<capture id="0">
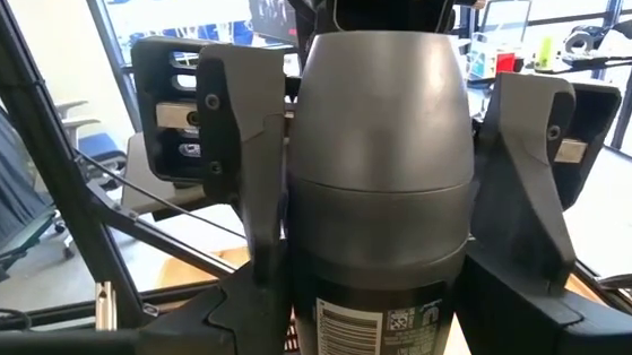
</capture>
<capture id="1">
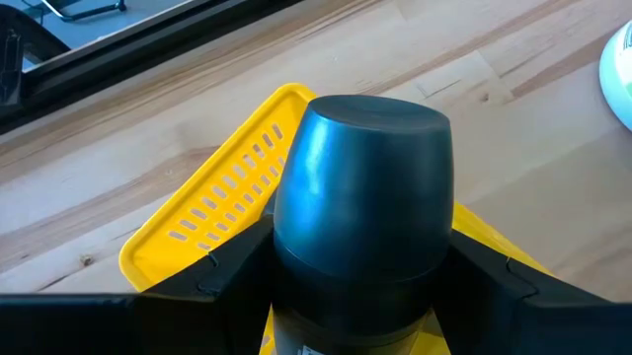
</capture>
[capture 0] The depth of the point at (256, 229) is 75 millimetres.
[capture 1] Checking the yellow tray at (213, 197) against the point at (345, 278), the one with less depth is the point at (345, 278).
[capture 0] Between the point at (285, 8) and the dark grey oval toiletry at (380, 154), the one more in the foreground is the dark grey oval toiletry at (380, 154).
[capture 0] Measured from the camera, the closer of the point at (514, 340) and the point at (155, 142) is the point at (514, 340).
